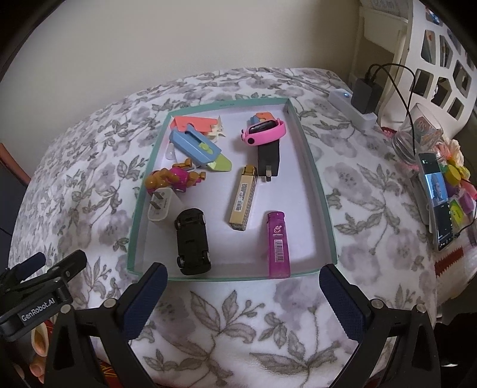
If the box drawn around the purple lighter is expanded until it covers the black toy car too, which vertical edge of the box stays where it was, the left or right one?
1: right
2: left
1

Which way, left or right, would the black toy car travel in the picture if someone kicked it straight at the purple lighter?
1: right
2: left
1

